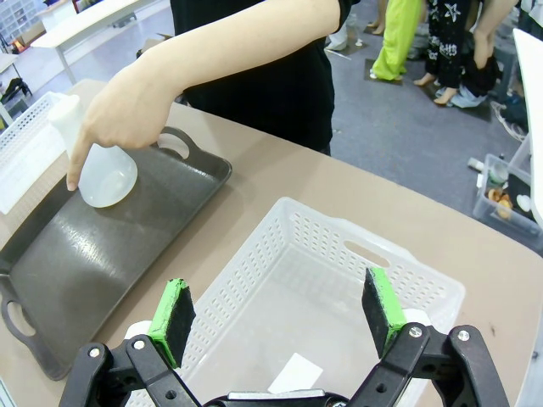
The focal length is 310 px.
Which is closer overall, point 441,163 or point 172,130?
point 172,130

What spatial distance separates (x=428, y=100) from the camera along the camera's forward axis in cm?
198.4

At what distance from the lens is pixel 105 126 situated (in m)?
0.275

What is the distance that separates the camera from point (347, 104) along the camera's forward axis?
1.988 meters

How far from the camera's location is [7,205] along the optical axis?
0.464m

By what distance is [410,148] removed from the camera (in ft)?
5.604

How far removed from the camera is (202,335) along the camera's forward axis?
29.5cm

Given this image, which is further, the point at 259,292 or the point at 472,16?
the point at 472,16

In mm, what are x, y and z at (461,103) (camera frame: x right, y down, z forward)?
(1407, -808, 1879)

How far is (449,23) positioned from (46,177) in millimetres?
2256

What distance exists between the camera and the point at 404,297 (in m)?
0.314

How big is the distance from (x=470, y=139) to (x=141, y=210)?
207.6 centimetres

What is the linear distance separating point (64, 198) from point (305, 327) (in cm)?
45.4

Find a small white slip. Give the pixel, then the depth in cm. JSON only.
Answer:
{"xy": [293, 373], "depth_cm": 29.2}

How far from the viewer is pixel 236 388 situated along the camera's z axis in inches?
11.24

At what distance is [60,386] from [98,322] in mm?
113

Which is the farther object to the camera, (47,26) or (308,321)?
(47,26)

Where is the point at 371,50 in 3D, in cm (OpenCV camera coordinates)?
(90.3, -147.7, 244.7)
